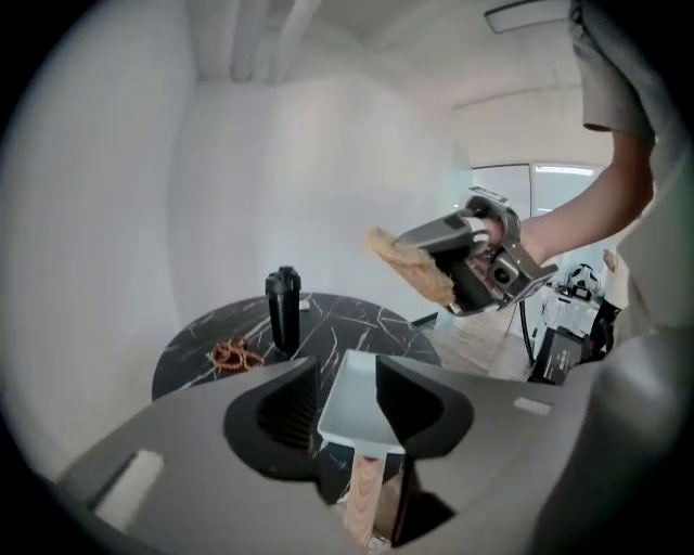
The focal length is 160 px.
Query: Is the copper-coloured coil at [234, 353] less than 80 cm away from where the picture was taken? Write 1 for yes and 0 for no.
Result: 1
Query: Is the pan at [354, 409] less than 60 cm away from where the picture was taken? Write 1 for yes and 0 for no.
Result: 1
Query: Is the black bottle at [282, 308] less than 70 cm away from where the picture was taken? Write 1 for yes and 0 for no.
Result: 1
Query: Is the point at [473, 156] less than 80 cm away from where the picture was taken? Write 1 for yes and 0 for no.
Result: 0
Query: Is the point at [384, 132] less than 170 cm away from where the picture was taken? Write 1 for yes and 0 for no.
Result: 1
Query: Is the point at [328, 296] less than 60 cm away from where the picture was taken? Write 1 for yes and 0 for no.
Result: 0
